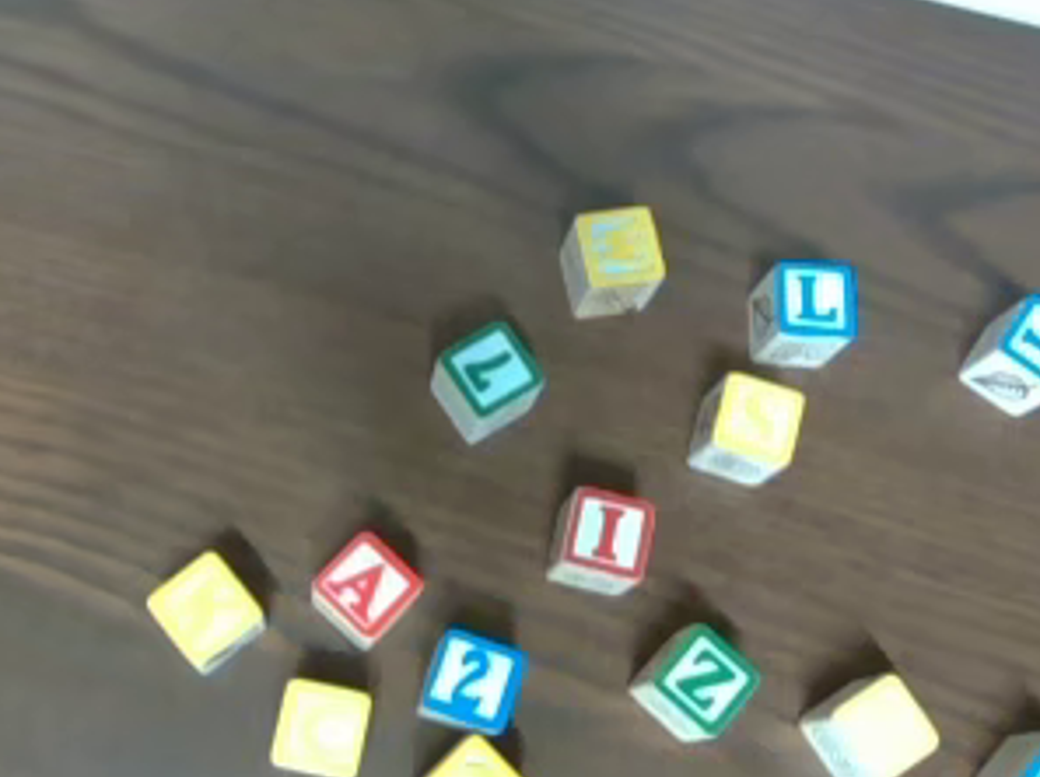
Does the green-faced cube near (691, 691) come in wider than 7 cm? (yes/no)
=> No.
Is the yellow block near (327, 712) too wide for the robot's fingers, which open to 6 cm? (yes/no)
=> No.
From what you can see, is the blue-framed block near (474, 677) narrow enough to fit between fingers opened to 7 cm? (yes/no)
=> Yes.
